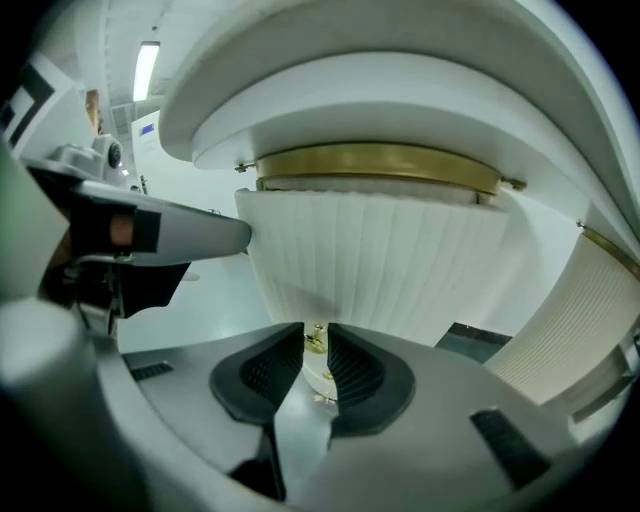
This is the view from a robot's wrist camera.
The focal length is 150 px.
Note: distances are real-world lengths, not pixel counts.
The spot at (x=370, y=363) to the spot at (x=346, y=327), how far? Answer in a sentence.
The distance is about 3.3cm.
is the spot at (x=221, y=290) more distant from the lens than the spot at (x=202, y=249)
Return a boolean.
True
The spot at (x=226, y=207) is less than 300cm from camera, true? Return a boolean.
True
Tell me how far into the scene the spot at (x=346, y=327) sits, measured from the camera. Answer in a sentence.
That's 9.6cm.
